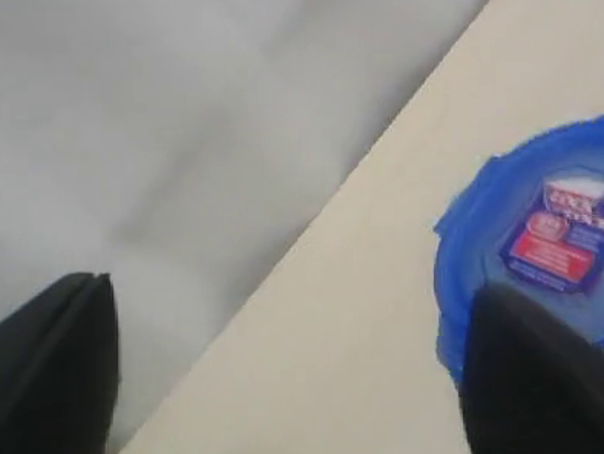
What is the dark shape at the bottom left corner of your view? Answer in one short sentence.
It is one of your gripper's fingers.
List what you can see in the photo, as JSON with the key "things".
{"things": ["round blue object with a raised rim", "red, white and dark blue printed label or packet", "pale beige surface", "whitish-grey area", "two dark gripper fingers"]}
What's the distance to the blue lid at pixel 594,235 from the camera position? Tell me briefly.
9 in.
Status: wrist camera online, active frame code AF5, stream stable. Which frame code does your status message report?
Frame code AF5
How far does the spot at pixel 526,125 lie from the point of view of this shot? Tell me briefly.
21 in.
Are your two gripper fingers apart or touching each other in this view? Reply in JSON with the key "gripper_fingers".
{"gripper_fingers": "apart"}
